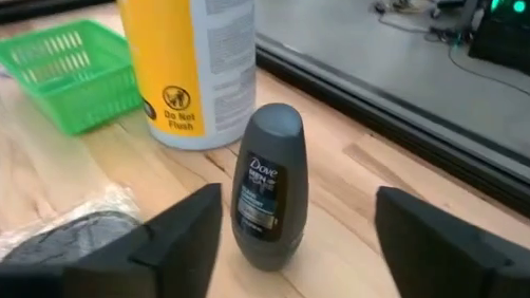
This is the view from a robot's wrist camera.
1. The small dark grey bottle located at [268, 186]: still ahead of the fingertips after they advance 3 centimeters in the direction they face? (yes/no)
yes
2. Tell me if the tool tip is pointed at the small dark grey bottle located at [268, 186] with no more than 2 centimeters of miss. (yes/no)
no
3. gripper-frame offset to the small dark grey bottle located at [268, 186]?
left 0.9 centimeters, then down 3.3 centimeters, then forward 6.7 centimeters
